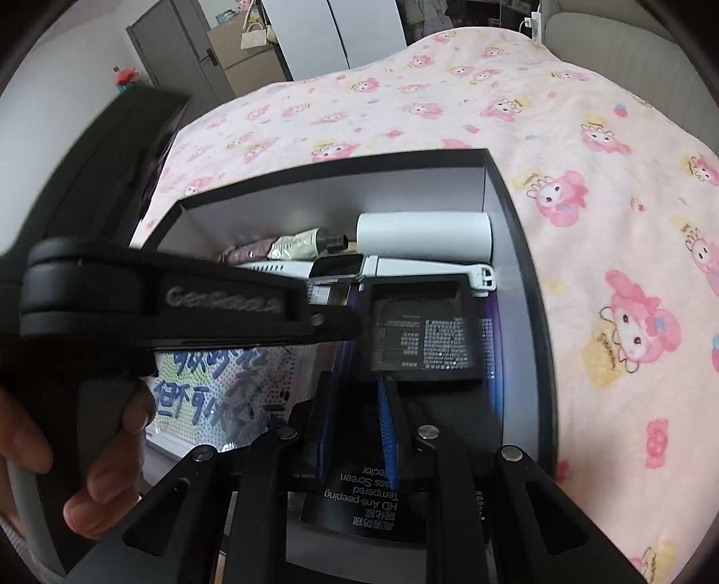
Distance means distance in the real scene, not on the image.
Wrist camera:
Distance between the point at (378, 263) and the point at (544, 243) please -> 14.7 centimeters
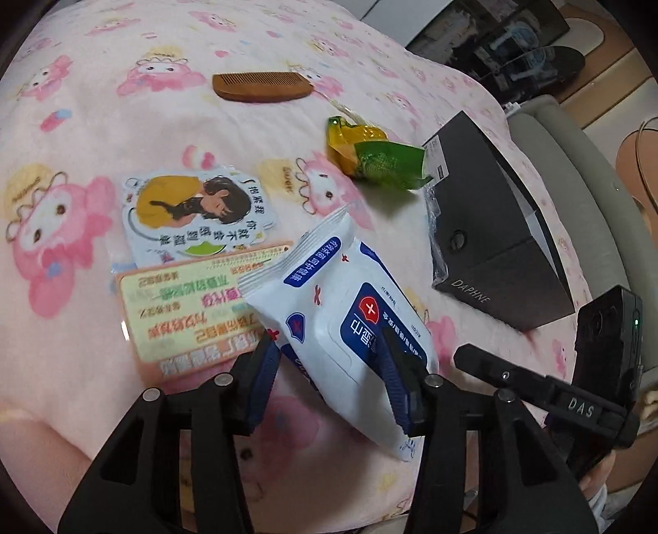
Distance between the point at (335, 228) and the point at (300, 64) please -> 29.7 centimeters
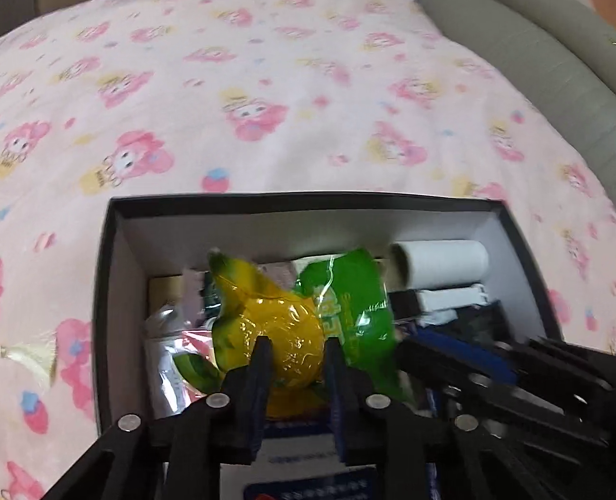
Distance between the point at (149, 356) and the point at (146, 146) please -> 21.4 centimeters
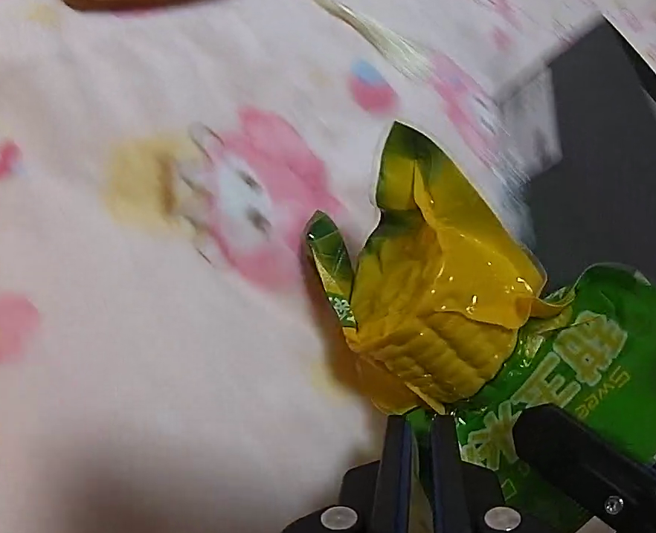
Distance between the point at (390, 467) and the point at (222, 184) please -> 11.6 centimeters
